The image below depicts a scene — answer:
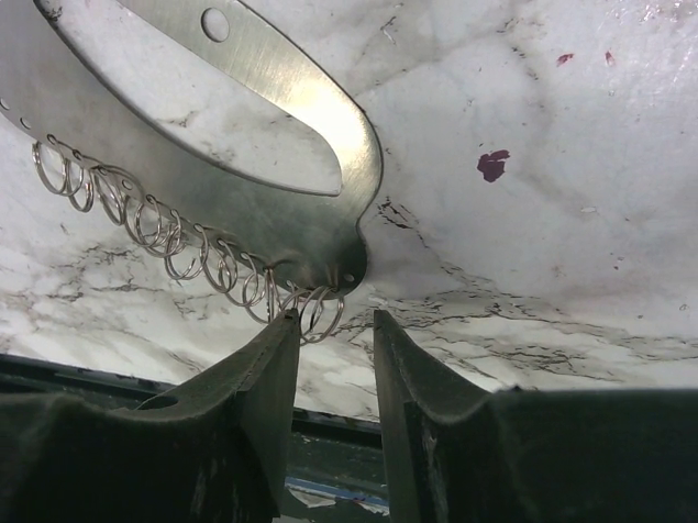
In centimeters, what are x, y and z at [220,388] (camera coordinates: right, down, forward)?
(-2.5, 2.4, 8.2)

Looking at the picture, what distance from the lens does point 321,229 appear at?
0.490 feet

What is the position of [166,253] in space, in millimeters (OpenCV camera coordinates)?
(-77, -3, 183)

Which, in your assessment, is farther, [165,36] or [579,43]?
[165,36]

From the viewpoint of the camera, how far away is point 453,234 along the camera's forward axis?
0.135 meters

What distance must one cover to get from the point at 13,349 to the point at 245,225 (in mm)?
253

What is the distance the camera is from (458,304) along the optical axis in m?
0.153

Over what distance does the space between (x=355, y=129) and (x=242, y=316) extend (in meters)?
0.107

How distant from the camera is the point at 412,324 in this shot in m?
0.165

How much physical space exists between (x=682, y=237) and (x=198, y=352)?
209mm

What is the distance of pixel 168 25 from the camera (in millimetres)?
120

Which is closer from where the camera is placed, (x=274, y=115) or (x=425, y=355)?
(x=425, y=355)

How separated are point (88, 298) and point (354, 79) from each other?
0.622 ft

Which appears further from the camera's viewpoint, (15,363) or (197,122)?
(15,363)

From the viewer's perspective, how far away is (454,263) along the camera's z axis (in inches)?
5.58

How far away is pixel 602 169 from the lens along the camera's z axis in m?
0.110

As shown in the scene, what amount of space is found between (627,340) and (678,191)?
0.182 ft

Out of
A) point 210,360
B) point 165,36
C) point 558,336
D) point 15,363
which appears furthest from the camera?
point 15,363

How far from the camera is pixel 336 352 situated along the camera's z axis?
0.190 metres

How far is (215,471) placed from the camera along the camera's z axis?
6.2cm

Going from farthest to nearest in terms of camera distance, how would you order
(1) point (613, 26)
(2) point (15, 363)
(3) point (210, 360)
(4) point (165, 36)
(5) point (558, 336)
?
(2) point (15, 363)
(3) point (210, 360)
(5) point (558, 336)
(4) point (165, 36)
(1) point (613, 26)

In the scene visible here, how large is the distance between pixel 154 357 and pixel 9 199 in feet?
0.349

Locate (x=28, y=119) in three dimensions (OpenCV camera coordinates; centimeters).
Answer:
(-11.9, -5.3, 15.8)
